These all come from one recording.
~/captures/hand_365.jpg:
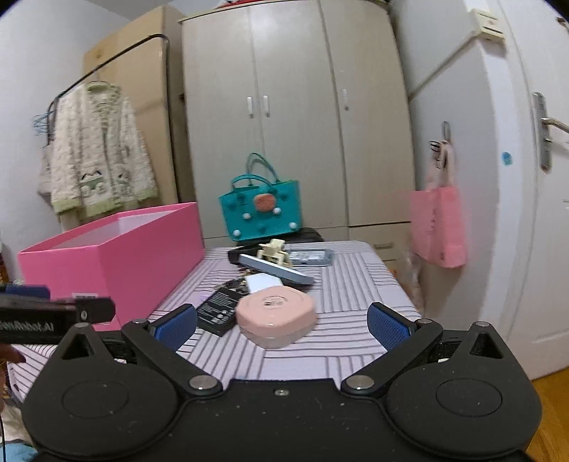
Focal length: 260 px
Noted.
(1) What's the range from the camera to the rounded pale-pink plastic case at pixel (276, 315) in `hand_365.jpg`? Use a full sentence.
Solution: Relative to the camera, the rounded pale-pink plastic case at pixel (276, 315) in `hand_365.jpg` sits at a depth of 0.242m.
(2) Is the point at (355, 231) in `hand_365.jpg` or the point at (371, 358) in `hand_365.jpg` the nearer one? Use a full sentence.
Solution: Depth-wise, of the point at (355, 231) in `hand_365.jpg` and the point at (371, 358) in `hand_365.jpg`, the nearer is the point at (371, 358) in `hand_365.jpg`.
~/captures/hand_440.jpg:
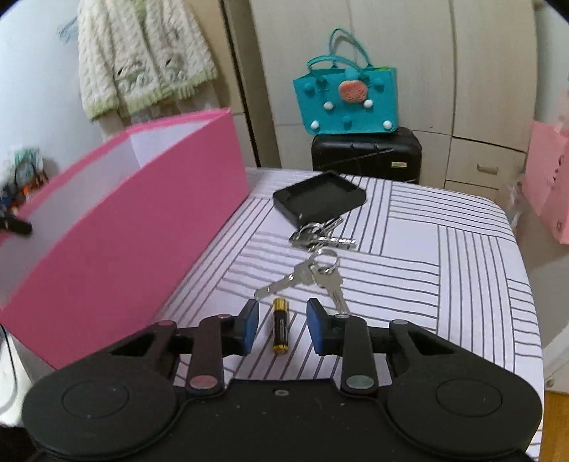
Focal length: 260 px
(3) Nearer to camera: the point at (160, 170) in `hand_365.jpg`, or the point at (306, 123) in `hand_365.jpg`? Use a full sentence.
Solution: The point at (160, 170) in `hand_365.jpg` and the point at (306, 123) in `hand_365.jpg` differ in depth, and the closer of them is the point at (306, 123) in `hand_365.jpg`.
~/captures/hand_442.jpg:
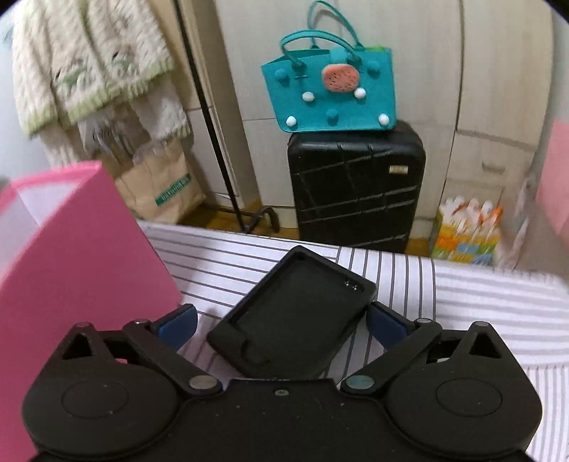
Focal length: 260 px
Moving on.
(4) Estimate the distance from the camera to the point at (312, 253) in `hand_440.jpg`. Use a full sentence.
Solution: Seen from the camera, the point at (312, 253) in `hand_440.jpg` lies at a depth of 0.239m.
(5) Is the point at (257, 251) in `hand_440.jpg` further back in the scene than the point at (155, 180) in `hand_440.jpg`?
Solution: Yes
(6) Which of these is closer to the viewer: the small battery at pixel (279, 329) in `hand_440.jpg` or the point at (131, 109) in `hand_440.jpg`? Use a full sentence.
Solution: The nearer to the camera, of the small battery at pixel (279, 329) in `hand_440.jpg` and the point at (131, 109) in `hand_440.jpg`, is the small battery at pixel (279, 329) in `hand_440.jpg`.
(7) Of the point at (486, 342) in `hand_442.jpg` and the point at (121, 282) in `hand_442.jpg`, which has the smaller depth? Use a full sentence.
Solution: In the comparison between the point at (486, 342) in `hand_442.jpg` and the point at (121, 282) in `hand_442.jpg`, the closer to the camera is the point at (486, 342) in `hand_442.jpg`.
